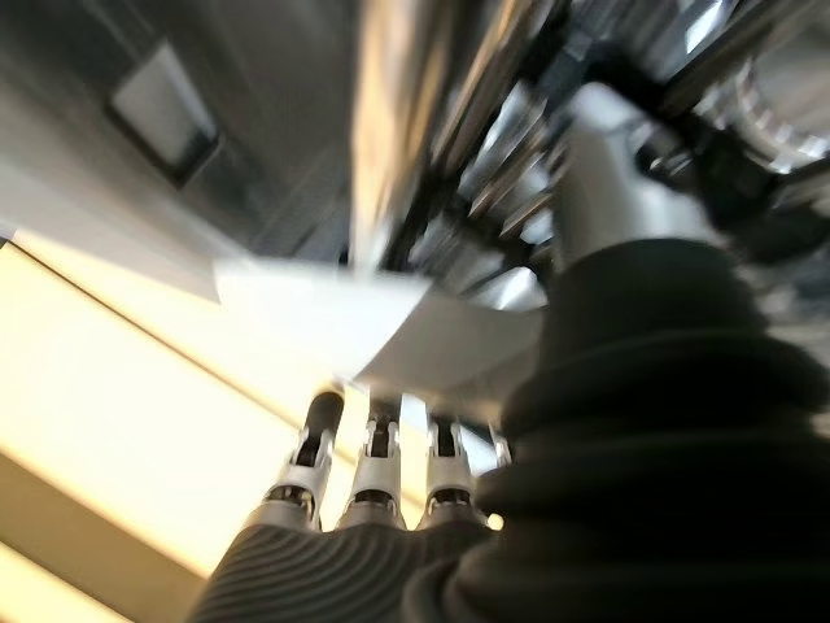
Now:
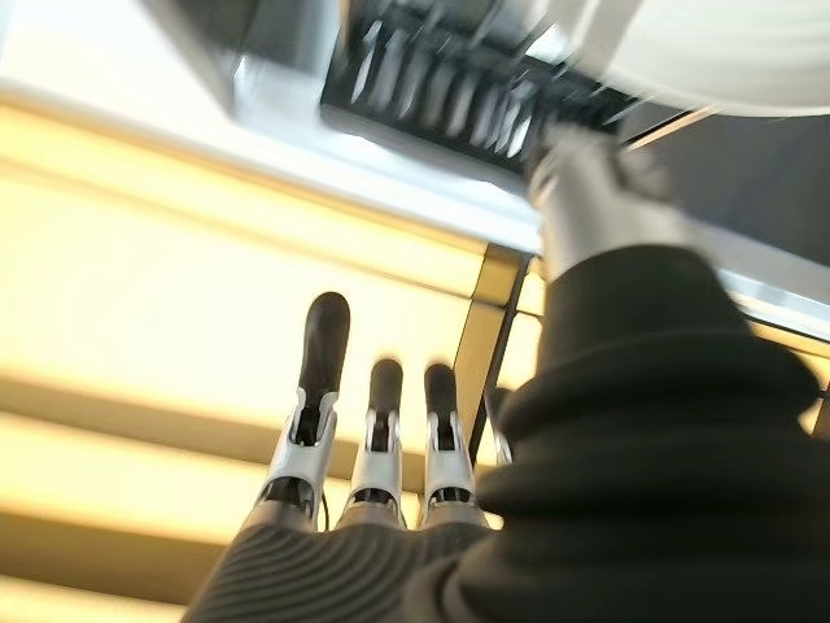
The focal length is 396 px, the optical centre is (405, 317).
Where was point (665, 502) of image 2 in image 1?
on the gripper
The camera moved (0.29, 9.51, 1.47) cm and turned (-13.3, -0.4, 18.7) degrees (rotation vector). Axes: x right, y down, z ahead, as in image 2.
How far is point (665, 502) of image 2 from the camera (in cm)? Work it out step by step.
Same point in image 1: it moves with the camera, so can't triangulate
Depth by eye ≈ 4.5 cm
